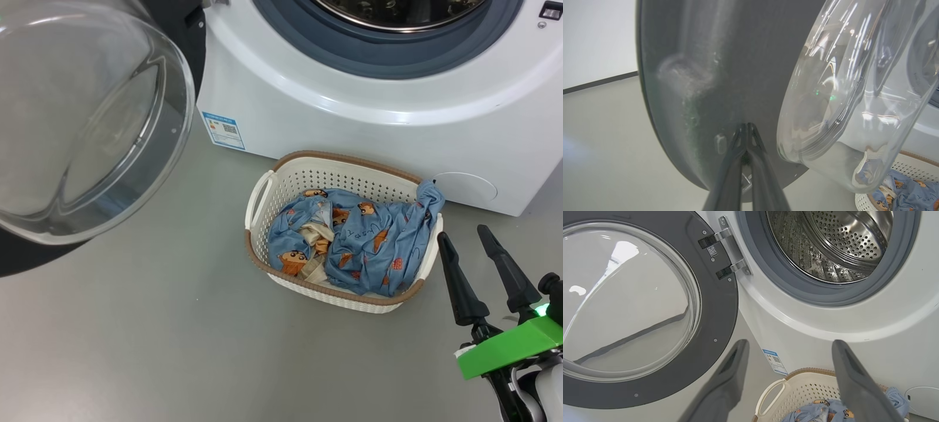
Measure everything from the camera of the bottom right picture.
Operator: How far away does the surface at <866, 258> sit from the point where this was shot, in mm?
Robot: About 554 millimeters
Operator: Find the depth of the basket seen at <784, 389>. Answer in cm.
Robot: About 48.0 centimeters
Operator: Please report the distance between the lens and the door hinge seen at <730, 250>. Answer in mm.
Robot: About 451 millimeters
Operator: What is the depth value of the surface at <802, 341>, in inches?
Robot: About 19.0 inches
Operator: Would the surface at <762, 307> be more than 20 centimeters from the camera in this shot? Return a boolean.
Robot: True
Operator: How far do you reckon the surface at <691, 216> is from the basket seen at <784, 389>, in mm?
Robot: About 410 millimeters
